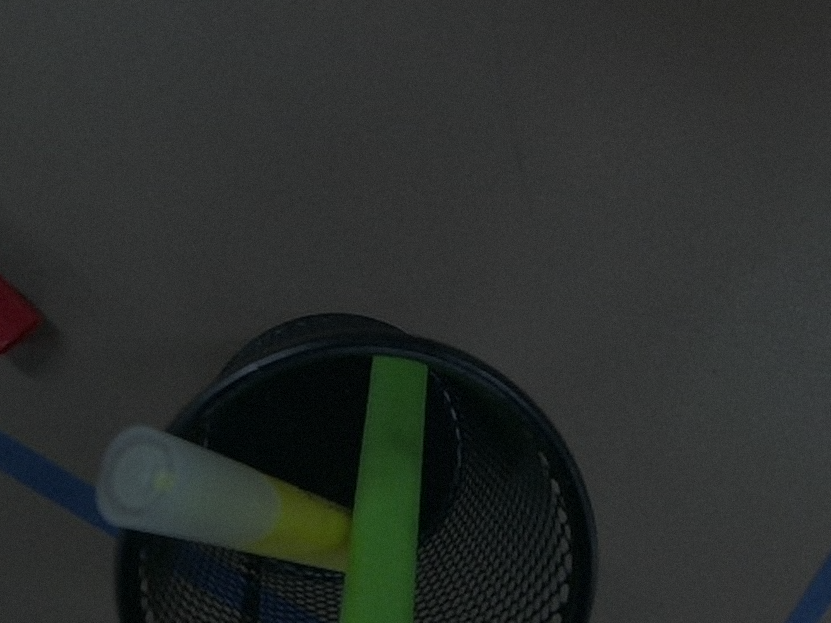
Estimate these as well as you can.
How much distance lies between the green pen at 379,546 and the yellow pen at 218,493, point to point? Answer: 41 mm
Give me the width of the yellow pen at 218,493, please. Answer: 15 mm
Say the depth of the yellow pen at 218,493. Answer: 136 mm
